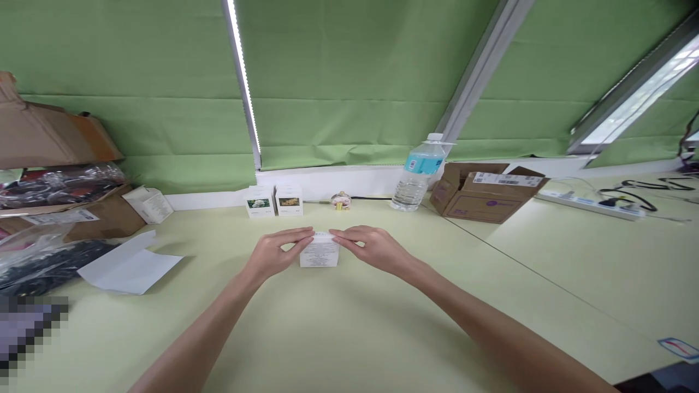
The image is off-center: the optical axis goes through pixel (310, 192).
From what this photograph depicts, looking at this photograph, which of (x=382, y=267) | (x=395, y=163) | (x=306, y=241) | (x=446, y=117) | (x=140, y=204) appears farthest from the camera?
(x=395, y=163)

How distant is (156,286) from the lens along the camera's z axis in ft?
1.07

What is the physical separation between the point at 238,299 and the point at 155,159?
562mm

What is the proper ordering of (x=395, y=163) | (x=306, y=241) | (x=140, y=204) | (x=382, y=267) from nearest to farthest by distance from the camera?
1. (x=382, y=267)
2. (x=306, y=241)
3. (x=140, y=204)
4. (x=395, y=163)

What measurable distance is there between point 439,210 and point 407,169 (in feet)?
0.76

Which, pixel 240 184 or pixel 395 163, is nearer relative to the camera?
pixel 240 184

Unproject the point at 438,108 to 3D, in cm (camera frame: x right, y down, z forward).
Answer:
(46.0, -40.0, 61.3)

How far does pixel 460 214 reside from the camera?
0.54 meters

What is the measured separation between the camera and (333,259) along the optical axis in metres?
0.36

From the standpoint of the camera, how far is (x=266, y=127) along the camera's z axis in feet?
1.91

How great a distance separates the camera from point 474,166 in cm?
54.3

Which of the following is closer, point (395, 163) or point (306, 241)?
point (306, 241)

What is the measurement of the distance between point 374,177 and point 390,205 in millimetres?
147

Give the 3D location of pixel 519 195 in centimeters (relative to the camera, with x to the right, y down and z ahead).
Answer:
(56.3, 0.9, 46.1)

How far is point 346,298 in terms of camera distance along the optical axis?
29.7cm

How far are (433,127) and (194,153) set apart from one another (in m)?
0.86

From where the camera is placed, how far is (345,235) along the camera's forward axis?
0.31 metres

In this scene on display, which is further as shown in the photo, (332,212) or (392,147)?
(392,147)

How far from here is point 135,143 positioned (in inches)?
19.46

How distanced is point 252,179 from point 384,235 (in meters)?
0.44

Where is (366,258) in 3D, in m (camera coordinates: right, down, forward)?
(0.089, 0.139, 0.272)

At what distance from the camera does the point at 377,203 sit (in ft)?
2.10

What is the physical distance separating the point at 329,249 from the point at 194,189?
1.555 feet
